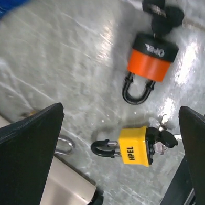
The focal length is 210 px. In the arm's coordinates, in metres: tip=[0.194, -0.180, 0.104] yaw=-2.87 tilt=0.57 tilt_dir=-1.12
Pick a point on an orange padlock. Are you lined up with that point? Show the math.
Orange padlock: at (151, 61)
Going straight down, the gripper lands at: (133, 76)
Offset right in the picture ≈ 0.020 m
Offset up in the picture ≈ 0.021 m
Picture right, in the arm's axes = (cos(yaw), sin(yaw)) = (cos(-2.87), sin(-2.87)) = (-0.963, -0.268)
Picture up, in the arm's axes = (-sin(yaw), cos(yaw)) = (0.268, -0.963)
Move = offset right × picture right + offset up × picture up = 0.020 × (-0.963, -0.268) + 0.021 × (0.268, -0.963) = (-0.014, -0.026) m
Goal = tip + move = (0.194, -0.180) + (-0.014, -0.026) = (0.180, -0.206) m
Distance to move = √((-0.014)² + (-0.026)²) = 0.030 m
Lined up (within 0.02 m)? 0.030 ≥ 0.02, so no
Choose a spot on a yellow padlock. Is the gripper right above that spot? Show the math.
Yellow padlock: at (134, 152)
Going straight down, the gripper lands at: (133, 76)
Offset right in the picture ≈ 0.005 m
Offset up in the picture ≈ -0.091 m
Picture right, in the arm's axes = (cos(yaw), sin(yaw)) = (cos(-2.87), sin(-2.87)) = (-0.963, -0.268)
Picture up, in the arm's axes = (-sin(yaw), cos(yaw)) = (0.268, -0.963)
Move = offset right × picture right + offset up × picture up = 0.005 × (-0.963, -0.268) + (-0.091) × (0.268, -0.963) = (-0.029, 0.086) m
Goal = tip + move = (0.194, -0.180) + (-0.029, 0.086) = (0.165, -0.094) m
Distance to move = √((-0.029)² + 0.086²) = 0.091 m
Lined up (within 0.02 m)? 0.091 ≥ 0.02, so no
